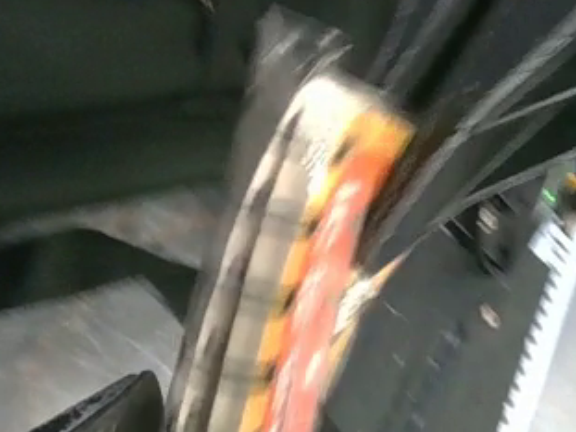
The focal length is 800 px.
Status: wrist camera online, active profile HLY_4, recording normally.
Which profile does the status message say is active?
The active profile is HLY_4.

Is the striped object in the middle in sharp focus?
No, it's blurred.

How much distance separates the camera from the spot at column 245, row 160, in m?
0.123m.

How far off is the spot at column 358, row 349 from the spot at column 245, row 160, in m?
0.267m.

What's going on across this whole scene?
A long, blurred object with pale, orange and red stripes runs up the middle of the view. Thin cable-like lines cross the upper right, and a white strip with a toothed edge sits at the lower right beside a small green light. The rest is mostly dark grey and black, with a lighter grey surface at the lower left.

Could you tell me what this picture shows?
It's a blurry close view of a long object with white, orange and red bands, with dark surfaces and several thin cable-like lines around it.

